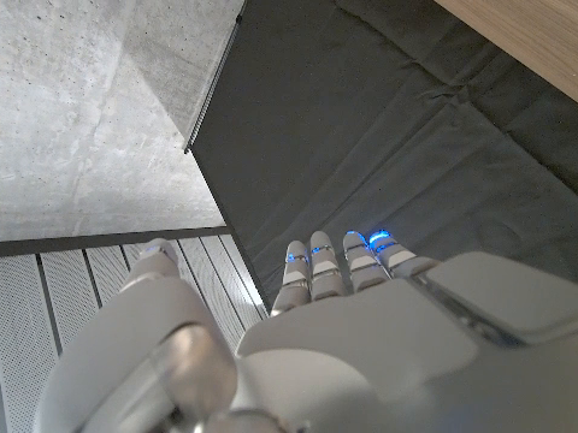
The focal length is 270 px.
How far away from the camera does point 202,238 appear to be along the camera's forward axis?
1.943 metres

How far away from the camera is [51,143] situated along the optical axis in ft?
3.028

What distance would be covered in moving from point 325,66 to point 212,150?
58.5 centimetres

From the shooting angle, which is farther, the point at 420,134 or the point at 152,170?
the point at 152,170

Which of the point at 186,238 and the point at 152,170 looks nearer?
the point at 152,170

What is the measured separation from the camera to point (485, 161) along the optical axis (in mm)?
595

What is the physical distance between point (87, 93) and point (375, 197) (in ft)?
3.364

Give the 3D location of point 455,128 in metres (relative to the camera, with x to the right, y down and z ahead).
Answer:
(0.343, -0.168, 0.623)

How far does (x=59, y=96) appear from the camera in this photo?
84.0 cm

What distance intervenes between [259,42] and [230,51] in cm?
16.6

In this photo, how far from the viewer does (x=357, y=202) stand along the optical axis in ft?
2.496

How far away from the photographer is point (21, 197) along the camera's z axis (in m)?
0.980

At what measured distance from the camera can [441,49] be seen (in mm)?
633

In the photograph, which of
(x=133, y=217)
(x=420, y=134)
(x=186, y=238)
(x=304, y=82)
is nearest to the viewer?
(x=420, y=134)

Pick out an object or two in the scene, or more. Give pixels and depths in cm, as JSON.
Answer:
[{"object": "dark curtain", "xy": [372, 155], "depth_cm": 73.1}, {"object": "concrete wall", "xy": [24, 96], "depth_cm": 77.6}]

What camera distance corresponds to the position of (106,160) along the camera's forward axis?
1.118 meters

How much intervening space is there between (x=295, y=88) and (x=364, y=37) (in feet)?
0.742

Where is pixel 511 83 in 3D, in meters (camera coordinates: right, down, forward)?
(0.404, -0.224, 0.568)
